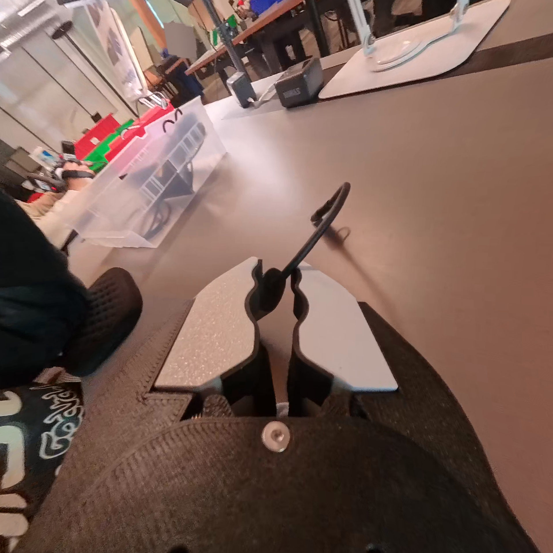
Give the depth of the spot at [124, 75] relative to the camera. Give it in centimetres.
98.4 centimetres.
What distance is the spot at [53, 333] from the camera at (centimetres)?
30.3 centimetres.
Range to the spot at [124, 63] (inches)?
36.6 inches.
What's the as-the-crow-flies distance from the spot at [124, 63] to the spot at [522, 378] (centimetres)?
141.8 centimetres.
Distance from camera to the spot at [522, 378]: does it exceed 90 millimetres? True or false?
True.
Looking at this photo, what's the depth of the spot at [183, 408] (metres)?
0.058 metres.
